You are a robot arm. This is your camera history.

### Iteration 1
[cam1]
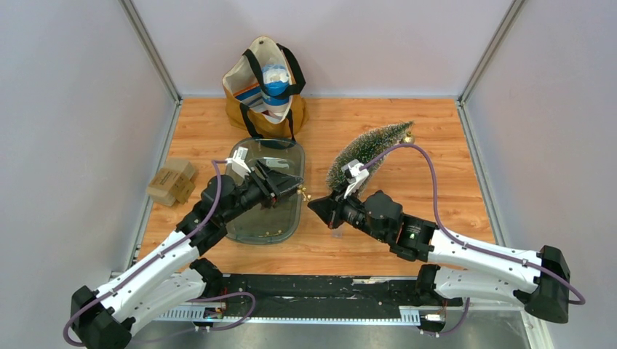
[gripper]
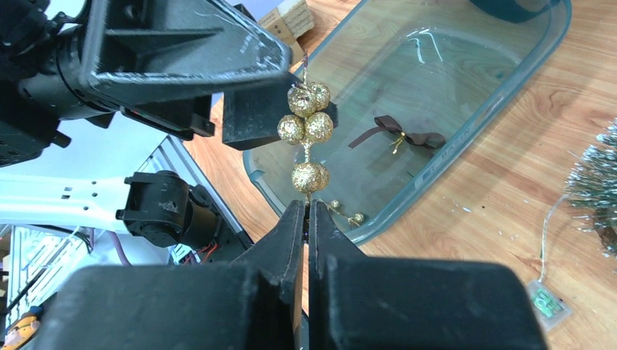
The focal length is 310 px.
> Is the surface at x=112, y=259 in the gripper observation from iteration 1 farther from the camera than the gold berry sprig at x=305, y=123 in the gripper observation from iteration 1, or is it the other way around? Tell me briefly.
The surface at x=112, y=259 in the gripper observation from iteration 1, by depth.

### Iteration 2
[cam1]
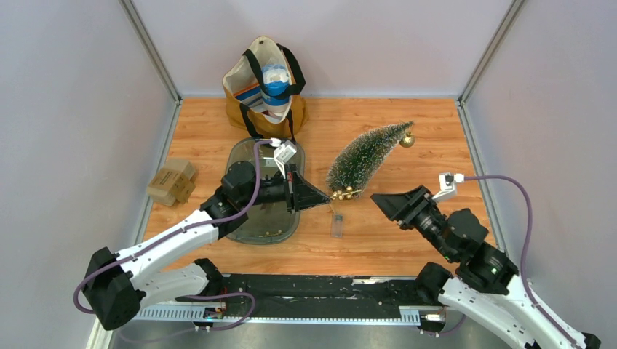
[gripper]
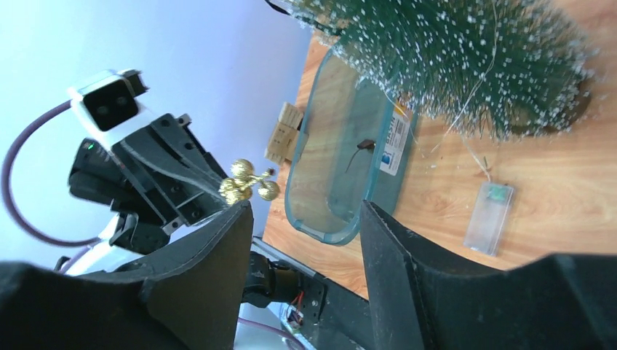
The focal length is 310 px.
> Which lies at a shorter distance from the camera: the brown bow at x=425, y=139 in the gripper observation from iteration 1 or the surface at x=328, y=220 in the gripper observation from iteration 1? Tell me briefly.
Looks like the surface at x=328, y=220 in the gripper observation from iteration 1.
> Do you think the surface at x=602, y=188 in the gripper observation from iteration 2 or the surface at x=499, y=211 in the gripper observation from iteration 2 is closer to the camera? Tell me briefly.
Should be the surface at x=602, y=188 in the gripper observation from iteration 2.
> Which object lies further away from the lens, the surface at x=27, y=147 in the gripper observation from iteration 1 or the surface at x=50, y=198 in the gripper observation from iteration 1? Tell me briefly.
The surface at x=50, y=198 in the gripper observation from iteration 1 sits farther back.
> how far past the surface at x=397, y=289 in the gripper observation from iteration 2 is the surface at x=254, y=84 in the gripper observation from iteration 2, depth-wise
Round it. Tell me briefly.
Close to 0.82m.
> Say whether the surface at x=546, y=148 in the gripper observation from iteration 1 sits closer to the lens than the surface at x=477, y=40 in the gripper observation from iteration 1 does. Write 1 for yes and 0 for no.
1
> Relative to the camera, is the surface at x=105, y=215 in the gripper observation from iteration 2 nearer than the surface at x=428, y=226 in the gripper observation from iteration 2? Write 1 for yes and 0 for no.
0
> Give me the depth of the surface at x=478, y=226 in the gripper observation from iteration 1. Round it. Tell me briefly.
Estimated at 0.32m.
